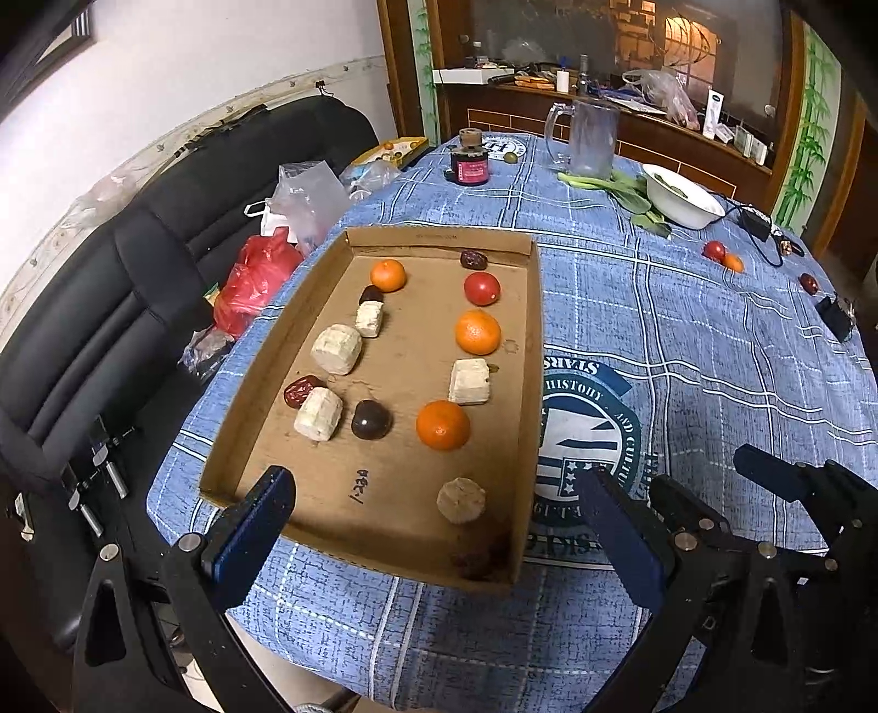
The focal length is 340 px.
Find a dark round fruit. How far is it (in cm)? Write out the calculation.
Position in the image: (371, 419)
Endpoints: (367, 440), (378, 402)
Size in the image = √((378 − 367)² + (440 − 402)²) = 40 px
Actual size ≈ 2.6 cm
Distance from the camera = focal length × actual size ÷ size in the image = 340 × 2.6 ÷ 40 = 22.1 cm
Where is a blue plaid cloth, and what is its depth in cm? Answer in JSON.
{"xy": [686, 340], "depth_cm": 25.9}
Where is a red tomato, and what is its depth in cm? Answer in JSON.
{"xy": [482, 288], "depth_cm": 28.3}
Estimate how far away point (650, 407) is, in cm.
22.5
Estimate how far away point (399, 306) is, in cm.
30.4
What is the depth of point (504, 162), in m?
0.52
